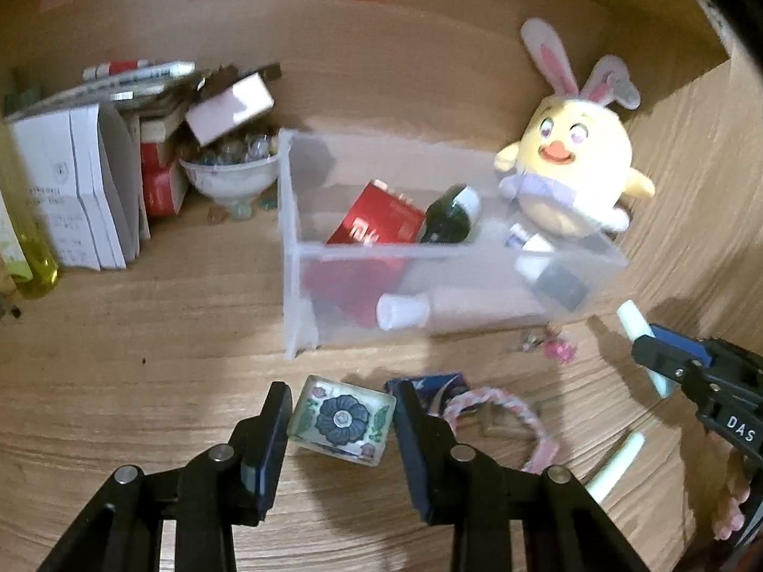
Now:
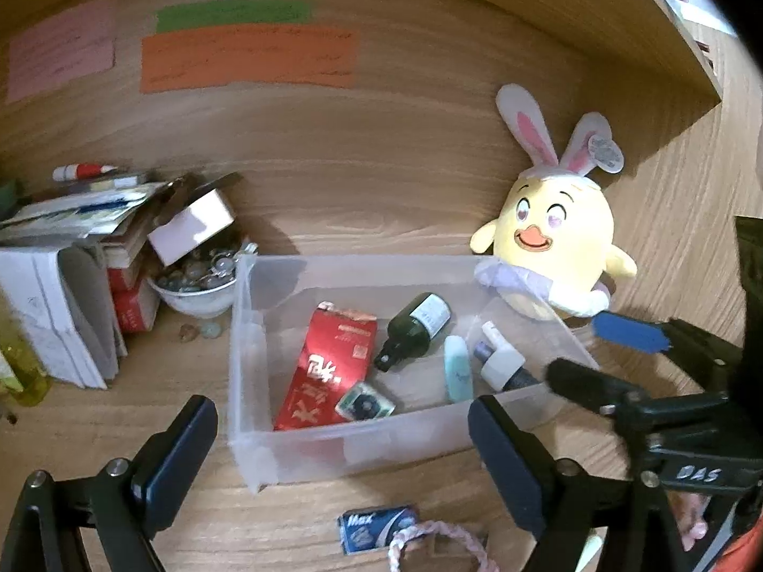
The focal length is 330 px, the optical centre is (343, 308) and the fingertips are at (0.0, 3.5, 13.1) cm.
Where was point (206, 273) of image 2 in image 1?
[242, 153]
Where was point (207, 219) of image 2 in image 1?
[248, 101]
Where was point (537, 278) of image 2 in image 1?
[561, 187]
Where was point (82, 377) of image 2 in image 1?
[99, 258]
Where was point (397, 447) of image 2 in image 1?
[437, 316]
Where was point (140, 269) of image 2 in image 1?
[173, 151]
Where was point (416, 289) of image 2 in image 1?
[452, 182]
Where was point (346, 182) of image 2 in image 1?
[379, 88]
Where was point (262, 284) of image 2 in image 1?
[301, 163]
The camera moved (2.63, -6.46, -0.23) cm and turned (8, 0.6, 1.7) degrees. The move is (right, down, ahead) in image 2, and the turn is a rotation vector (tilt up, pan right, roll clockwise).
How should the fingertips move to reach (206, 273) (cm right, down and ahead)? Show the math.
Same point in image 1: (242, 153)
Lens distortion: too large to triangulate
Estimated depth ~ 26.5 cm
Right of the camera ~ -11.7 cm
Down from the camera ~ -3.0 cm
From the fingertips = (right, down, depth) - fingertips = (-11.7, -3.0, 26.5) - (0.0, 3.5, 13.1) = (-11.7, -6.5, 13.4) cm
Between the fingers? no
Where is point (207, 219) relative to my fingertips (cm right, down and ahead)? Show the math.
Same point in image 1: (248, 101)
Lens distortion: too large to triangulate
Estimated depth ~ 25.4 cm
Right of the camera ~ -11.4 cm
Down from the camera ~ -7.5 cm
From the fingertips = (right, down, depth) - fingertips = (-11.4, -7.5, 25.4) - (0.0, 3.5, 13.1) = (-11.4, -11.0, 12.3) cm
Between the fingers? no
